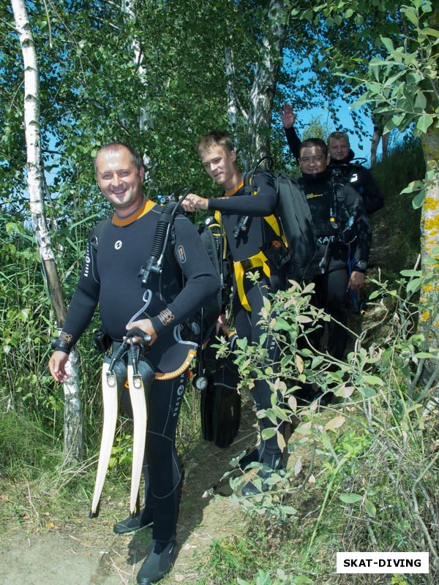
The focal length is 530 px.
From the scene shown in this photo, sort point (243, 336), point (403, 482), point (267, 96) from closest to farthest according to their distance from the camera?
point (403, 482), point (243, 336), point (267, 96)

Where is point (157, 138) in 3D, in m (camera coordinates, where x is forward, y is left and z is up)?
(4.64, 0.54, 1.34)

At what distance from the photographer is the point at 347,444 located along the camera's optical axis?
2.57 meters

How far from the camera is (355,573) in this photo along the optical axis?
100 inches

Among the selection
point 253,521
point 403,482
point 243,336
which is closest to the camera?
point 403,482

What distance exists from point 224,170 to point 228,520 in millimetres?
2428

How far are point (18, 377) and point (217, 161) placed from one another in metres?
2.33

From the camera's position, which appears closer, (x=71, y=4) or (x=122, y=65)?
(x=122, y=65)

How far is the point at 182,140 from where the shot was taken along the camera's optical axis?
5094 millimetres

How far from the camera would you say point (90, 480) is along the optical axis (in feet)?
13.3

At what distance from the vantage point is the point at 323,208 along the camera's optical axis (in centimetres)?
483

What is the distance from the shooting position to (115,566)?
3.30 meters

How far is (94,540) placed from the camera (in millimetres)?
3559

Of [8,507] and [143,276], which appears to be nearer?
[143,276]

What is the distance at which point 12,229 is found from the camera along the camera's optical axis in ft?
13.1

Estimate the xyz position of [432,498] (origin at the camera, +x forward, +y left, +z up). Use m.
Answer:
(2.58, -1.03, -1.00)

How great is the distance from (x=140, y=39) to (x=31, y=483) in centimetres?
387

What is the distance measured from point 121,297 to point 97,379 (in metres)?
1.73

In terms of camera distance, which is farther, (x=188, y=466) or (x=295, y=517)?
(x=188, y=466)

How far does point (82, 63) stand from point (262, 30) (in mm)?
3006

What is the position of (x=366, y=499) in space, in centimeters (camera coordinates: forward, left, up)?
(233, -64, -91)

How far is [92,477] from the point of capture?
161 inches

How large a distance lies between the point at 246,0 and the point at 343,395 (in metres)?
9.10
